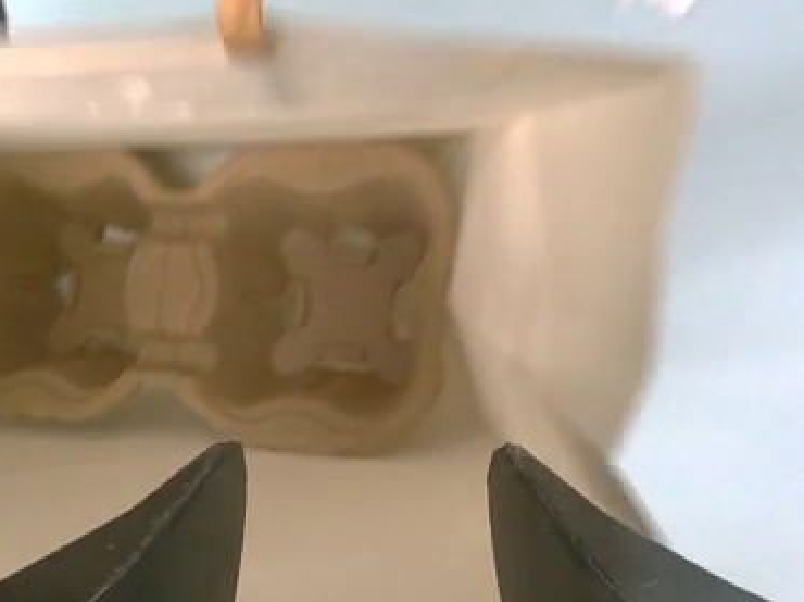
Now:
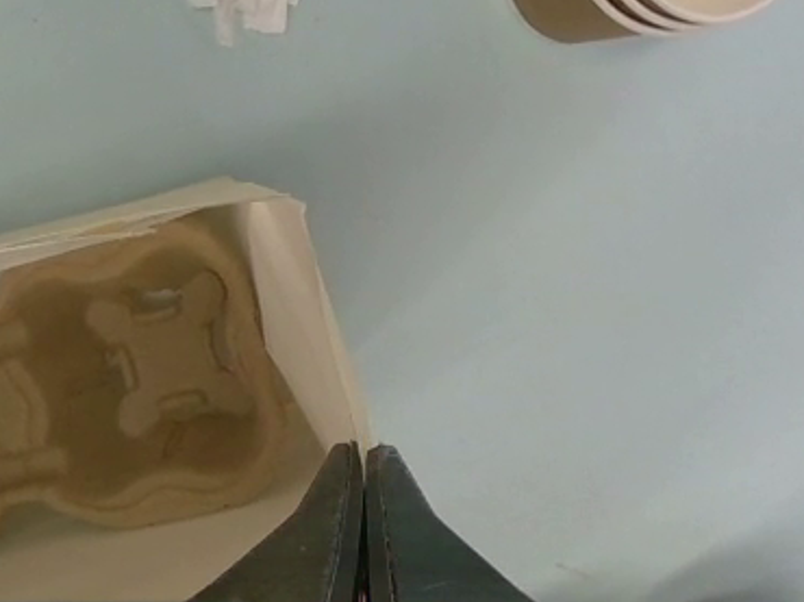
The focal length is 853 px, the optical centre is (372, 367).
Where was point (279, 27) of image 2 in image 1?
[681, 8]
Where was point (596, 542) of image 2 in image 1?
out of view
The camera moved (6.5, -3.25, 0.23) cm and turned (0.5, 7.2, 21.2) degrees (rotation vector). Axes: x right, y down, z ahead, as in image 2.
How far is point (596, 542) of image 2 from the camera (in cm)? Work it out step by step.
Match in image 1: out of view, so can't triangulate
Estimated depth ≈ 46.0 cm
